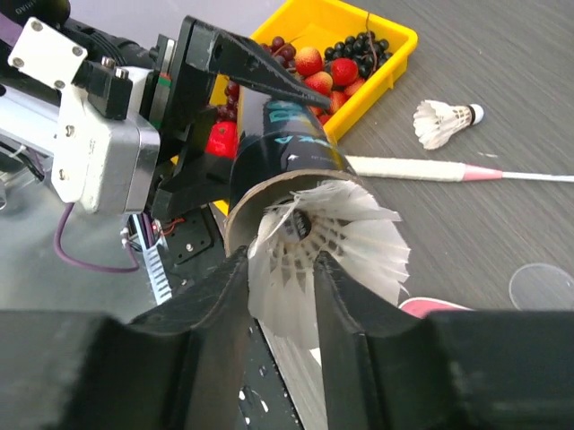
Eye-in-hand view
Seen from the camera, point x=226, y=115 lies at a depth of 21.4 in.
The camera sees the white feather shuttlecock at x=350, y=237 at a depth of 5.9 in.
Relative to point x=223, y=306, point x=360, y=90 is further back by 15.3 in.
